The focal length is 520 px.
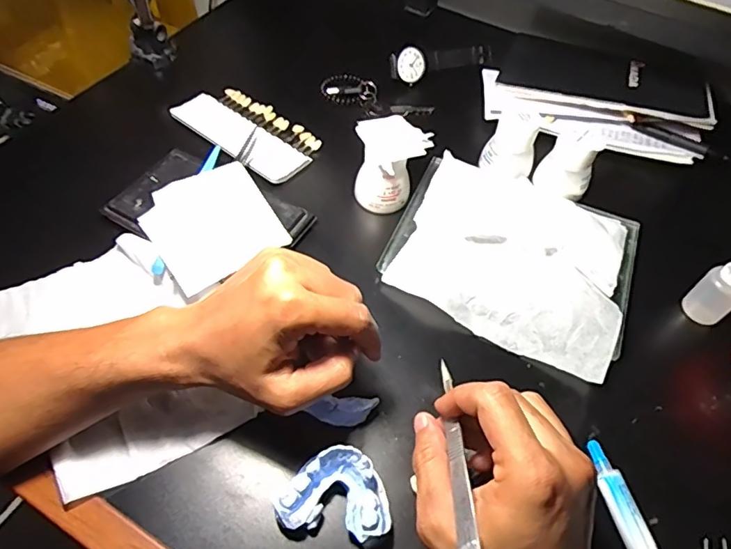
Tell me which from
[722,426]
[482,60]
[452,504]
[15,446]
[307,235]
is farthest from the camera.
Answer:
[482,60]

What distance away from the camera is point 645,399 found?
1.263 ft

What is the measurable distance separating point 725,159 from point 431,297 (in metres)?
0.348

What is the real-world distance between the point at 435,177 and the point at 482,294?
120mm

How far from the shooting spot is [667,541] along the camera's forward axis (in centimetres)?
33.3

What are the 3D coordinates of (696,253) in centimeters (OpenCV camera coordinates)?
(31.3, -1.9, 49.3)

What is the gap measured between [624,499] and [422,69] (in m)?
0.470

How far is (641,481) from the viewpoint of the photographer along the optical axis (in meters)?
0.353

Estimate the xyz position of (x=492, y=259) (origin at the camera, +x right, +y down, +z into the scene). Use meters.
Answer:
(0.107, -0.013, 0.438)

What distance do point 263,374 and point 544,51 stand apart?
51.8 cm

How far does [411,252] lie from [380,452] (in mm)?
166

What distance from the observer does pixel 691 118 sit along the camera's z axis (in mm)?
503

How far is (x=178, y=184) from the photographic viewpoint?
0.452 m

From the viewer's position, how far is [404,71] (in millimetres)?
582

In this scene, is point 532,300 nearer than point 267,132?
Yes

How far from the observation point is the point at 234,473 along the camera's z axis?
33.8 centimetres

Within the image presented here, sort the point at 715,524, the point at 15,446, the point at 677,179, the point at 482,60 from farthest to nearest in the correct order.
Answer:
the point at 482,60 → the point at 677,179 → the point at 715,524 → the point at 15,446

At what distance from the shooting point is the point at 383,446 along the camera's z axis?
35.8 cm

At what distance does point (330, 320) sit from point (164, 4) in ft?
2.453

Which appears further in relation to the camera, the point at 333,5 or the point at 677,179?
the point at 333,5

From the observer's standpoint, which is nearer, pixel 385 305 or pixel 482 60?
pixel 385 305

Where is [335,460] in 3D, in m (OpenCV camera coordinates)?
(-0.018, 0.116, 0.326)

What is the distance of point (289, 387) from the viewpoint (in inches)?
11.84
